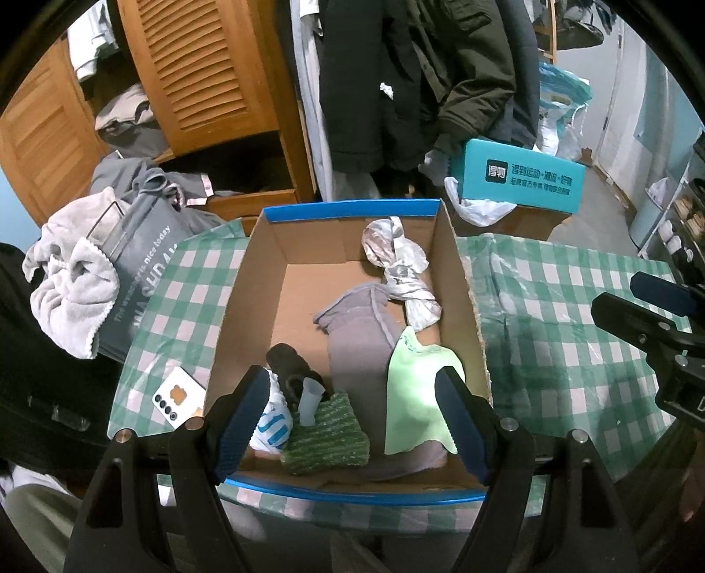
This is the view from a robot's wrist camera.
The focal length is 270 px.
viewer distance to the teal box at 520,180 - 47.6cm
the blue-rimmed cardboard box at 353,209 depth (from camera) - 31.4cm
depth to the grey garment at 361,344 - 26.8cm
the grey bag at 141,268 distance to camera - 40.8cm
range to the dark sock at 287,366 - 29.2cm
